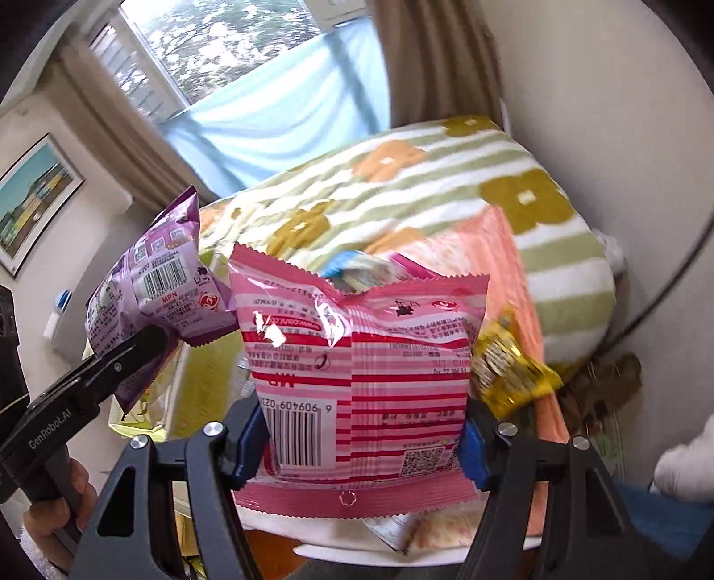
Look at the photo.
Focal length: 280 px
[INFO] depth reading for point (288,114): 1.19 m
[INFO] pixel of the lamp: not in view
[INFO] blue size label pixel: not in view
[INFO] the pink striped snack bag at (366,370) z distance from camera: 0.09 m
